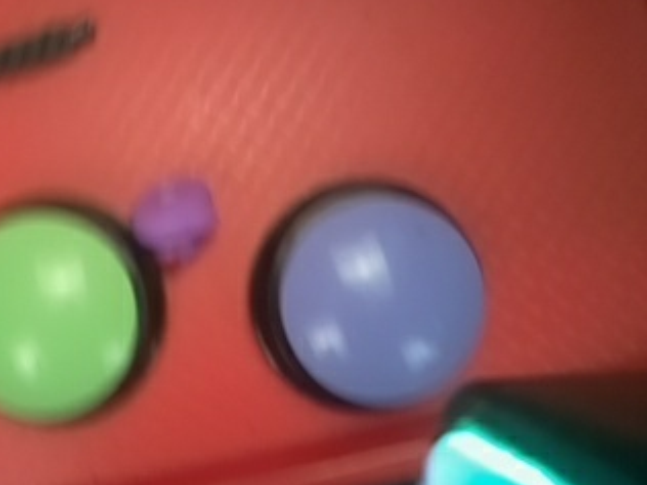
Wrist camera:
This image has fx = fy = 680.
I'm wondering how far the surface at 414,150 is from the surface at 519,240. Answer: 5.5cm
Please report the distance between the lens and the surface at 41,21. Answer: 25.6cm
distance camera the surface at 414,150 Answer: 28.2cm
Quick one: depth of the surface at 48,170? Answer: 25.5cm
